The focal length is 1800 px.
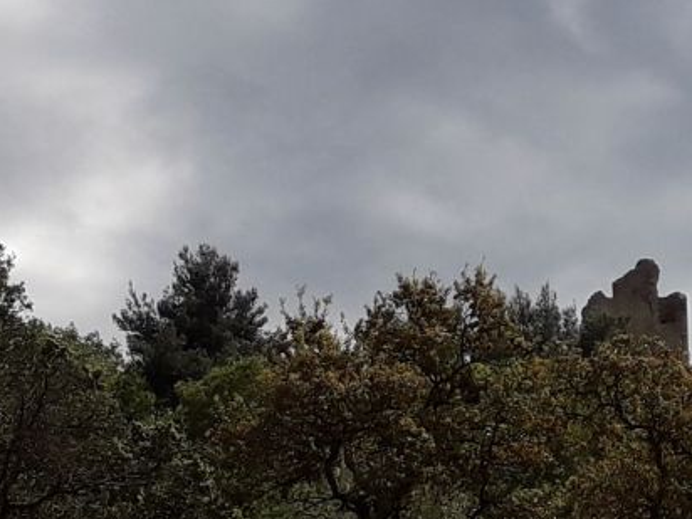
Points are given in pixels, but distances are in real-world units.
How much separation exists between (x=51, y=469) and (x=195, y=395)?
1534cm

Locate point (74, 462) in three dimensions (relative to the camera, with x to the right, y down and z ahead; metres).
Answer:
(-2.96, 2.25, 20.36)

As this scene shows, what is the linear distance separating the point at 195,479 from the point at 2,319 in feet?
10.3

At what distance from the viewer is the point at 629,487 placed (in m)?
18.4

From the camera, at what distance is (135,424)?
2416cm

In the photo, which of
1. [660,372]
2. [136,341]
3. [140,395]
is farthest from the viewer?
[136,341]

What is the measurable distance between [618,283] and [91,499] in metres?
50.8

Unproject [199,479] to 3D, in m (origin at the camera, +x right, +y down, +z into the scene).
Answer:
(-1.75, 2.68, 22.22)

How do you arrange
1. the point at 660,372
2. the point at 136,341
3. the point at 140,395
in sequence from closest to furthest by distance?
the point at 660,372 < the point at 140,395 < the point at 136,341

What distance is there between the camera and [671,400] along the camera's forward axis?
18938mm

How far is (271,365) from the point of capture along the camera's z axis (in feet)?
79.7

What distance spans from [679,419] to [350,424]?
3.55 meters

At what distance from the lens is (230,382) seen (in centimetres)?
3546

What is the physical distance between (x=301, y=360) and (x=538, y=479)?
10.7 ft

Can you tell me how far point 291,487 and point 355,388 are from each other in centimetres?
212

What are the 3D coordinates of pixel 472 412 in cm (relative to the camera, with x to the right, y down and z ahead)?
(144, 171, 2012)

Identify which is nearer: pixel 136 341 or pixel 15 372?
pixel 15 372

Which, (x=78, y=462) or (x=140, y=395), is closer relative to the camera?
(x=78, y=462)

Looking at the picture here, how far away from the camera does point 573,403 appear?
20384 mm

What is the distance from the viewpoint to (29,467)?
66.4ft

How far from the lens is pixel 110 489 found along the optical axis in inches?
822

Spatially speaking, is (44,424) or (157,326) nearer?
(44,424)

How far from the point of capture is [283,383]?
64.4 feet
